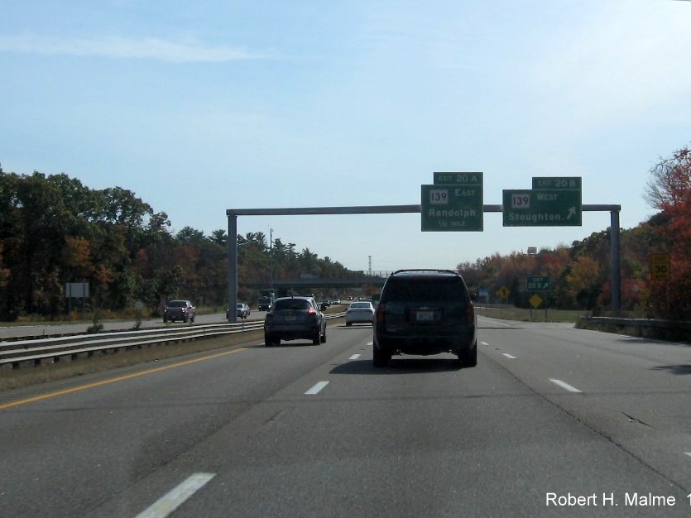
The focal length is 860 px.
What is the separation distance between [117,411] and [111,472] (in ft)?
13.6

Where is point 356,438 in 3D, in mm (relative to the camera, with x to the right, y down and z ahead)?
(123, 2028, 9710)

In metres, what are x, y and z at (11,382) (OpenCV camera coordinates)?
(-6.36, 2.35, 16.45)

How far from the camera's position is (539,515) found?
648 centimetres

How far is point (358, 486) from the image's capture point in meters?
7.44

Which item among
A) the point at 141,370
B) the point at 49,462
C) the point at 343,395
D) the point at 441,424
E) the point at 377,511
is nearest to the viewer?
the point at 377,511

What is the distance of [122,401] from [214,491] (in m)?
6.43

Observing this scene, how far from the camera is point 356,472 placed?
26.1 feet

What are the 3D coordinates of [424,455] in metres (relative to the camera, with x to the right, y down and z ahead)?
(0.80, 2.00, 8.71)

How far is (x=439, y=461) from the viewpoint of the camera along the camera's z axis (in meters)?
8.44

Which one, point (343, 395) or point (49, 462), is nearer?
point (49, 462)

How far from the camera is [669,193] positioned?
59.0 metres

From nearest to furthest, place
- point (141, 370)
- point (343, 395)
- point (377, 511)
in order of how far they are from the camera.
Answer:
point (377, 511)
point (343, 395)
point (141, 370)

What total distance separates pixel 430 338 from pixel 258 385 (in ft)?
13.7

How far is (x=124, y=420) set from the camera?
36.8ft

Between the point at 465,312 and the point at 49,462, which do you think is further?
the point at 465,312

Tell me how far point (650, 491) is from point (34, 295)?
260 ft

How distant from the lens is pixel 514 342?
29492mm

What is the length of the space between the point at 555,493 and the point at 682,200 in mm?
44257

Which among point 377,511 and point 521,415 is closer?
point 377,511

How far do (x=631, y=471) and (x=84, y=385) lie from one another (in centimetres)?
1106

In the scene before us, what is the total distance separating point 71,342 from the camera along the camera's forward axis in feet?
72.5

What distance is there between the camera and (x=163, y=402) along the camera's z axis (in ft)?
42.7
